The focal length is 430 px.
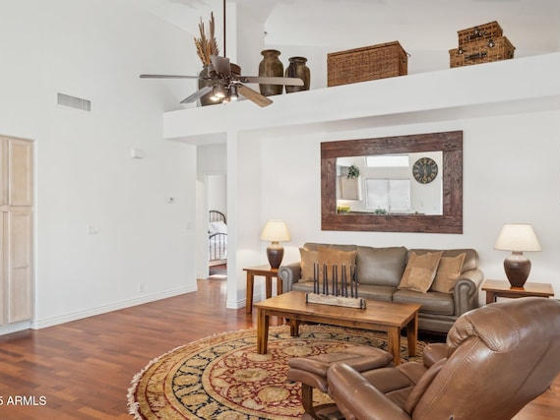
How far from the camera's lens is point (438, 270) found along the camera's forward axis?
4.68 m

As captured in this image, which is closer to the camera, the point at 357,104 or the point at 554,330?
the point at 554,330

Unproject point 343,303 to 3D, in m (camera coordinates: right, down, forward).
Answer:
(0.59, 0.86, 3.92)

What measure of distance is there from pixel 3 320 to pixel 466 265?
511 centimetres

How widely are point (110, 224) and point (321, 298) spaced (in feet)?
11.2

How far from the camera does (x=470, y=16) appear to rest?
17.0ft

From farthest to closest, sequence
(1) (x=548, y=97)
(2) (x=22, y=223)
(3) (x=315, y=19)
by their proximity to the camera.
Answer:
(3) (x=315, y=19) → (2) (x=22, y=223) → (1) (x=548, y=97)

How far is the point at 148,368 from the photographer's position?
3675mm

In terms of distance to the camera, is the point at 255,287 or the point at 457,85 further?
the point at 255,287

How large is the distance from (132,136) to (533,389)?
585 cm

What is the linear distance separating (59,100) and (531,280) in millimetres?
5922

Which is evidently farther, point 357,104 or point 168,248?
point 168,248

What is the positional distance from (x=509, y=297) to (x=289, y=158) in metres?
3.38

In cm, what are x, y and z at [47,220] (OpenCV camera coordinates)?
(-277, 13, 520)

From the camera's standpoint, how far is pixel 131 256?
20.7ft

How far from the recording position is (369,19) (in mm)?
5719

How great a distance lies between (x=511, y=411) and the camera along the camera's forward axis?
1.79 metres

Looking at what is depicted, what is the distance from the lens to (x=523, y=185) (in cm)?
474

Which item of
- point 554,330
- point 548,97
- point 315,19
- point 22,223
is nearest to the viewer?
point 554,330

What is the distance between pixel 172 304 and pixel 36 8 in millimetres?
4120

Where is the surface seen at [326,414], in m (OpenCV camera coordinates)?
(0.28, 1.25, 2.62)

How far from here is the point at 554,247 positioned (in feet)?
15.0

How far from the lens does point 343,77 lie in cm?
518
